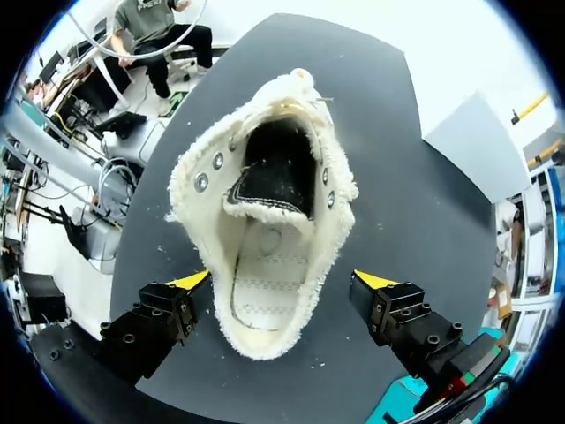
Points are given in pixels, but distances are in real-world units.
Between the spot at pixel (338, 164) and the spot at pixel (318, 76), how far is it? roughly 0.234 m
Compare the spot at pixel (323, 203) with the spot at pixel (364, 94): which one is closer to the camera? the spot at pixel (323, 203)
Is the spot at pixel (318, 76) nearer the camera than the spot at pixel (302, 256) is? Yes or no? no
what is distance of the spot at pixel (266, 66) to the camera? roughly 0.231 m
